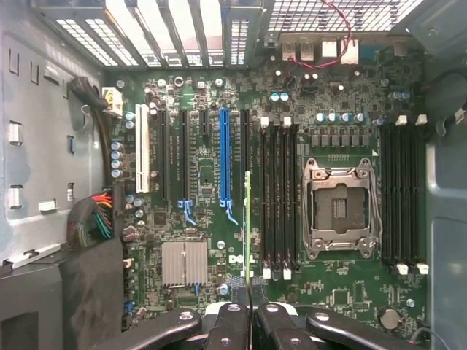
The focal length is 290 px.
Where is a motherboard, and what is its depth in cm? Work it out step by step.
Pixel: (302, 209)
Endpoints: (126, 205), (422, 192)
Size in the image = √((422 − 126)² + (205 − 192)²) = 296 px
True size ≈ 30.0 cm
Depth = focal length × true size ÷ size in the image = 290 × 30.0 ÷ 296 = 29.4 cm
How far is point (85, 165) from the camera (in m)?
0.254
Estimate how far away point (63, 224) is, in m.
0.217
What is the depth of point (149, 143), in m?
0.288
